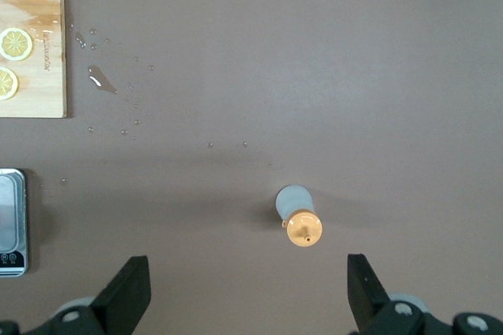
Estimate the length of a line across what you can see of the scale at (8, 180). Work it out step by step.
Physical span ≈ 20.4 cm
Edge pixels: (9, 168), (9, 276)
Span in the image = 276 − 168 = 108 px
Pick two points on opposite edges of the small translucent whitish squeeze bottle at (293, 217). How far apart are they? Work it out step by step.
Physical span ≈ 5.1 cm
Edge pixels: (282, 222), (313, 210)
Span in the image = √((313 − 282)² + (222 − 210)²) = 33 px
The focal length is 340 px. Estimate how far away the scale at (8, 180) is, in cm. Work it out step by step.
Depth = focal length × physical span ÷ span in the image = 340 × 20.4 ÷ 108 = 64.2 cm
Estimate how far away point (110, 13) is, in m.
0.62
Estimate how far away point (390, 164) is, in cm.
66.1
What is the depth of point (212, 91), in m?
0.64
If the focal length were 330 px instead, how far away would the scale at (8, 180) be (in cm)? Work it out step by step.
Depth = focal length × physical span ÷ span in the image = 330 × 20.4 ÷ 108 = 62.3 cm
